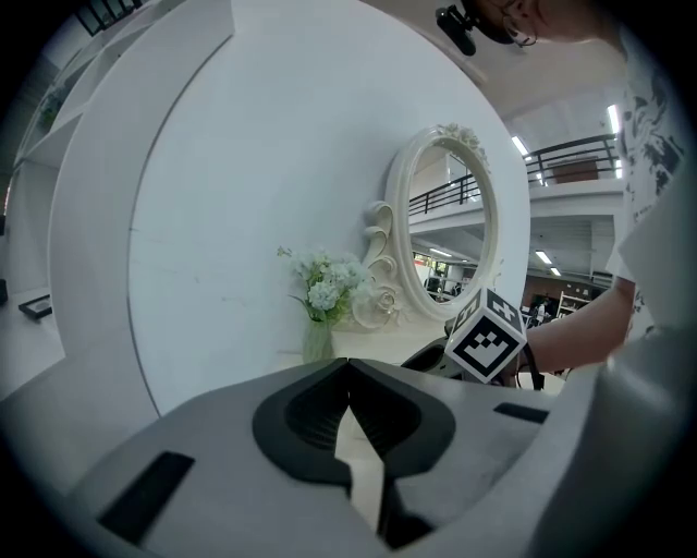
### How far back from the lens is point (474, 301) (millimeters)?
175mm.

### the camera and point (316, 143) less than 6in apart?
Nope.

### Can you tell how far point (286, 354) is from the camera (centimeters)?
40.9cm.

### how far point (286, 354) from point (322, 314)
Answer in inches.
7.8in.

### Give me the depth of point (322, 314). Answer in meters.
0.319m.

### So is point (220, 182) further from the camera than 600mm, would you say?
Nope.

